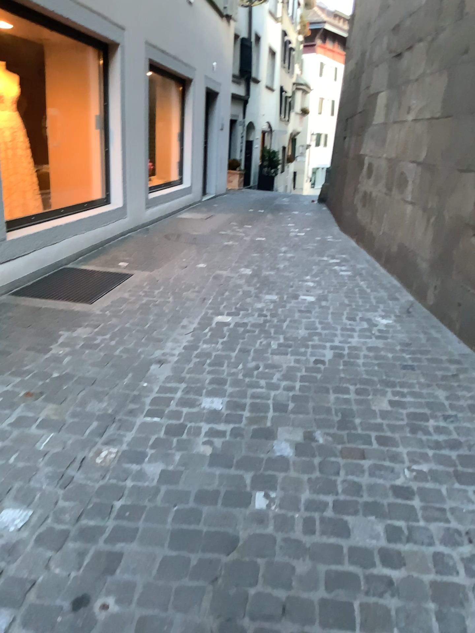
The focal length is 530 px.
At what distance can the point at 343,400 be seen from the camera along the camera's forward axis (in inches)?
97.4

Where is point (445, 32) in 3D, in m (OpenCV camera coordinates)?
(1.61, -2.14, 4.05)

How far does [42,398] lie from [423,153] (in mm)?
3546

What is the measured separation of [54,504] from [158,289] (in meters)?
2.45

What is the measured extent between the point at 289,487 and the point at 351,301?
2.24m

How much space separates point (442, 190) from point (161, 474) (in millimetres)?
3082

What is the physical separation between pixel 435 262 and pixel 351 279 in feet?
2.56

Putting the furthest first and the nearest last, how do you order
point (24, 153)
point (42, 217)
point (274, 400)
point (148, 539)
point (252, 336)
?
point (42, 217), point (24, 153), point (252, 336), point (274, 400), point (148, 539)

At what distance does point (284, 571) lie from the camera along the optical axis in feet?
4.96

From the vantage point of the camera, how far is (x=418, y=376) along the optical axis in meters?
2.74

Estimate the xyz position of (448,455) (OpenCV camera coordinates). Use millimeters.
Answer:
(833, 574, 2074)

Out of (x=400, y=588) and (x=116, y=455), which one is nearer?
(x=400, y=588)

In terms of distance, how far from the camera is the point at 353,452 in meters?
2.07

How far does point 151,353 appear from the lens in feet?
9.68

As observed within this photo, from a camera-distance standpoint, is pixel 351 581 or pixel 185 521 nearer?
pixel 351 581

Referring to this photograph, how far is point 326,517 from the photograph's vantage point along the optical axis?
1725mm

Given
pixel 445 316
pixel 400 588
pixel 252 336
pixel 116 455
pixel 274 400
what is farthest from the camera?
pixel 445 316

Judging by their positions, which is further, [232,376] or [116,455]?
[232,376]

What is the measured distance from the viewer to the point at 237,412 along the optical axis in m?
2.36

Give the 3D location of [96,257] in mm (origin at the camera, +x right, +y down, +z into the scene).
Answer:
(-1320, -494, 4957)

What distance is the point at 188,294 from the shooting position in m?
3.98

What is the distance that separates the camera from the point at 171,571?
1.51 m

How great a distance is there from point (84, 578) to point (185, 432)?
79 centimetres
